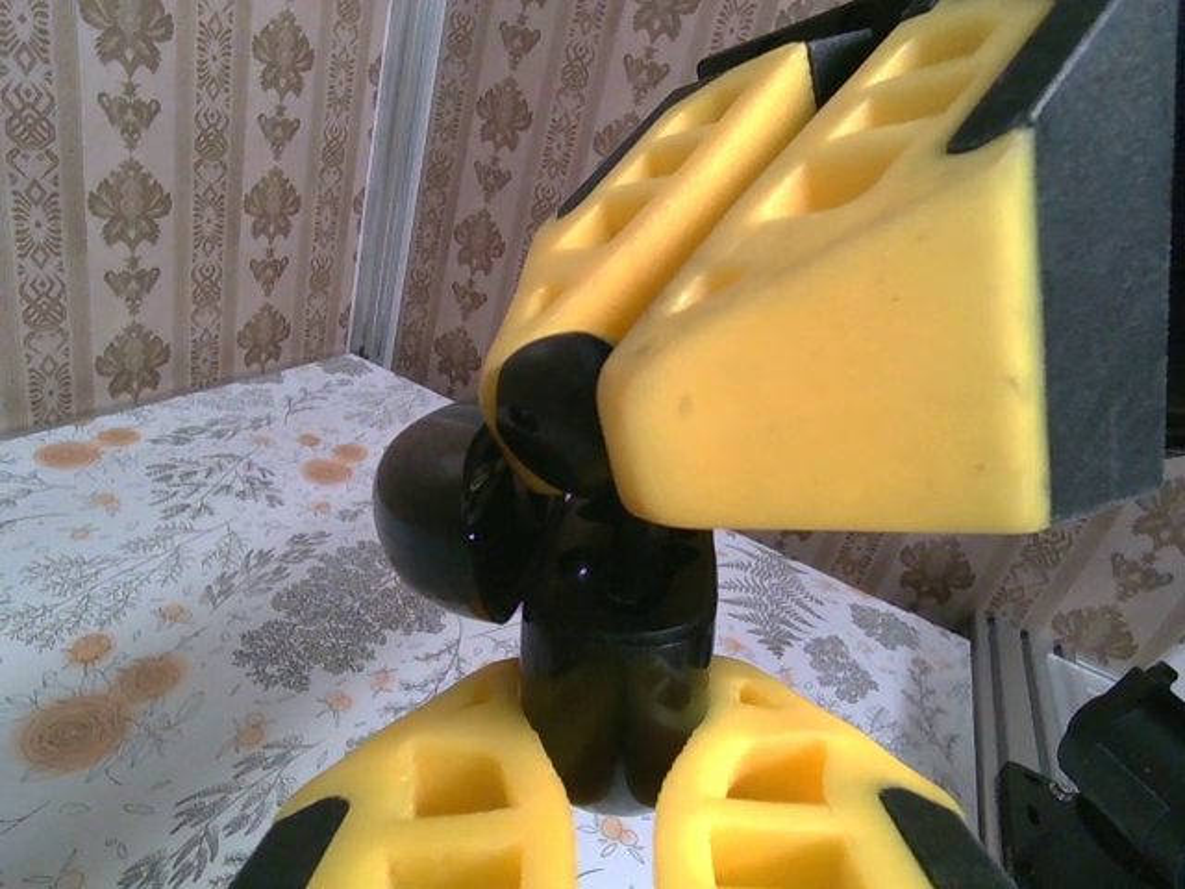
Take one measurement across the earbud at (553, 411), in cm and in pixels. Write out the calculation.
Real size ≈ 1.5 cm
Endpoints: (552, 336), (556, 490)
Size in pixels = √((556 - 552)² + (490 - 336)²) = 154 px
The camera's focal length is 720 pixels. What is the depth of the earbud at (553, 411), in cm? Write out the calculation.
Distance = focal length · real size / size in pixels = 720 · 1.5 / 154 = 7.0 cm
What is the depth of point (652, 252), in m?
0.078
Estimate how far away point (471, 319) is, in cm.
83.4
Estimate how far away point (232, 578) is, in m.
0.462
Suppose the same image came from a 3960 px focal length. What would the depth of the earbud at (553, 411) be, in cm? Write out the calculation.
Distance = focal length · real size / size in pixels = 3960 · 1.5 / 154 = 38.6 cm
